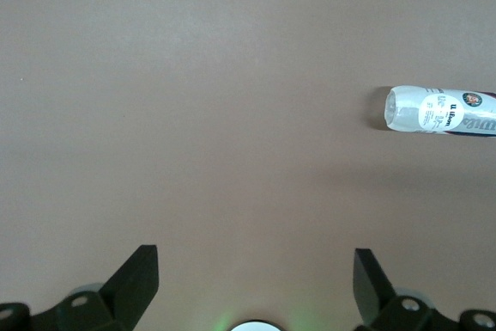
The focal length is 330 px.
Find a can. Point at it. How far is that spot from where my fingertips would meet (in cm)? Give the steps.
Where the fingertips would meet: pixel (256, 267), depth ~ 16.4 cm
Can: pixel (418, 109), depth ~ 51.3 cm
Ahead = object depth - fingertip depth = 51.3 - 16.4 = 34.9 cm
Right of the fingertips ~ 22.8 cm
Down from the fingertips ~ -11.1 cm
Distance = sqrt(ahead**2 + right**2 + down**2) = sqrt(34.9**2 + 22.8**2 + (-11.1)**2) = 43.1 cm
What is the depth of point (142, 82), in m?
0.596
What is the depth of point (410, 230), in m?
0.633
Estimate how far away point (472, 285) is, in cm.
64.9
